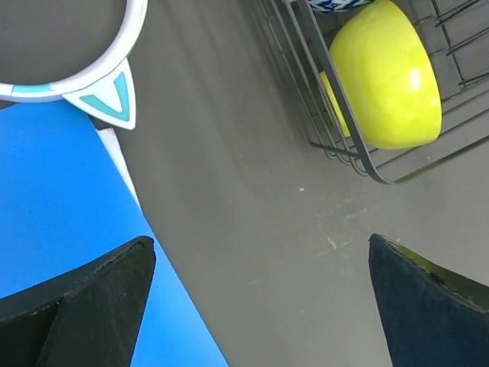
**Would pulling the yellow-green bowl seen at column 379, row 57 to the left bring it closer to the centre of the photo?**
Yes.

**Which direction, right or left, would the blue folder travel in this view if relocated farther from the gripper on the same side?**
Left.

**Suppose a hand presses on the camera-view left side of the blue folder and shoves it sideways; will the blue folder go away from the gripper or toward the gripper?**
Toward the gripper.

